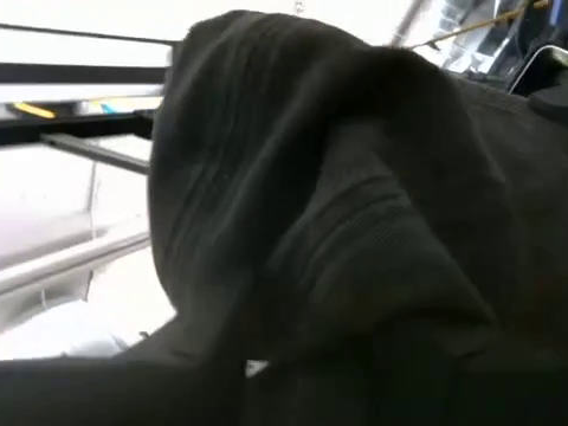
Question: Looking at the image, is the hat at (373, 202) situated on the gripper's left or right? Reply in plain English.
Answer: I'm going with right.

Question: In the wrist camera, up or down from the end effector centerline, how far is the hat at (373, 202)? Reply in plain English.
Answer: 2.7 cm up relative to the gripper axis.

